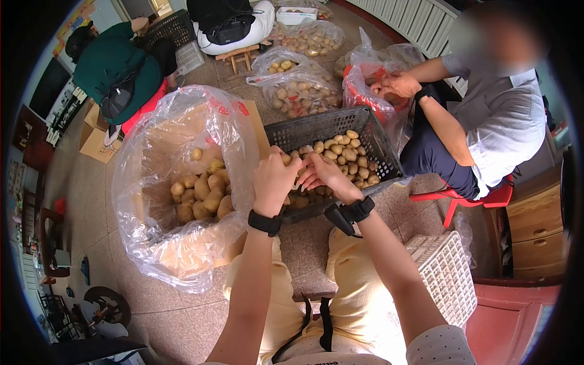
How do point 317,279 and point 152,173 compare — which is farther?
point 317,279

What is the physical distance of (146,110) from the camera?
0.717 metres

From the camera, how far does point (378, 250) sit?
29.3 cm

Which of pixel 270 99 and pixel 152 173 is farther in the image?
pixel 270 99

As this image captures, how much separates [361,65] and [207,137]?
0.730 meters

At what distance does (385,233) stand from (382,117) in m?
0.617

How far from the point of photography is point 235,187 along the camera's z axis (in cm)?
41.1

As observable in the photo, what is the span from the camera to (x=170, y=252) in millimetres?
385

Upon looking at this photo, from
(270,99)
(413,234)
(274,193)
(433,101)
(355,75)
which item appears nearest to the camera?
(274,193)

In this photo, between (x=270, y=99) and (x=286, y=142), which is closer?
(x=286, y=142)

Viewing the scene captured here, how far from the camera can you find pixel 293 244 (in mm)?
826

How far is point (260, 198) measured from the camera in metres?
0.303

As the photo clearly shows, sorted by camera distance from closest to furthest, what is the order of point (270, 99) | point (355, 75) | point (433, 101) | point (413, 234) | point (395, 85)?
point (433, 101) → point (395, 85) → point (355, 75) → point (413, 234) → point (270, 99)

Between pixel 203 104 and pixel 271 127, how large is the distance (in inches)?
10.42

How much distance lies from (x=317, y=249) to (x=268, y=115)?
2.454 feet

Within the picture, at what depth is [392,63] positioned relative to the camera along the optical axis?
69.7cm

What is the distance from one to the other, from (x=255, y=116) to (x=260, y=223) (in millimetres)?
379

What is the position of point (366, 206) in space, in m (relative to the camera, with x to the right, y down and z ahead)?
(0.128, 0.024, 0.299)

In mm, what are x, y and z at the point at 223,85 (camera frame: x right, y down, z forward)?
(-453, -724, 1065)

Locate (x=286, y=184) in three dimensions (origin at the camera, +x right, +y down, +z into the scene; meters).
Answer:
(-0.006, -0.012, 0.310)

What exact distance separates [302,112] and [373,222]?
790 mm

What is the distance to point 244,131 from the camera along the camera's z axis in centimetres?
47.5

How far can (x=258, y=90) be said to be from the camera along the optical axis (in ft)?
3.355
